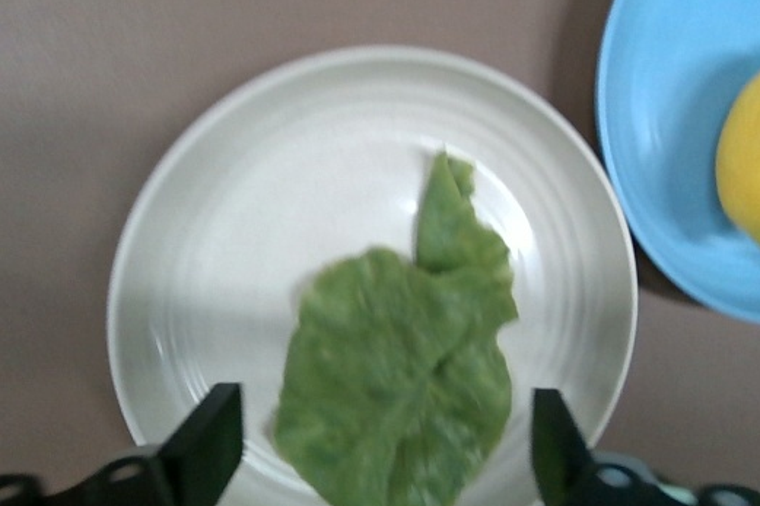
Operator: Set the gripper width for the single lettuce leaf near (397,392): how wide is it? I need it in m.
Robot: 0.115 metres
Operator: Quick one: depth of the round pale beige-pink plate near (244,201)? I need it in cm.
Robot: 20.7 centimetres
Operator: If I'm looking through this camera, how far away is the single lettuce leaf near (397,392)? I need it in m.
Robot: 0.221 metres
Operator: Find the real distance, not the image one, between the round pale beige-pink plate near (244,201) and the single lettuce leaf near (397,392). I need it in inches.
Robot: 3.7 inches
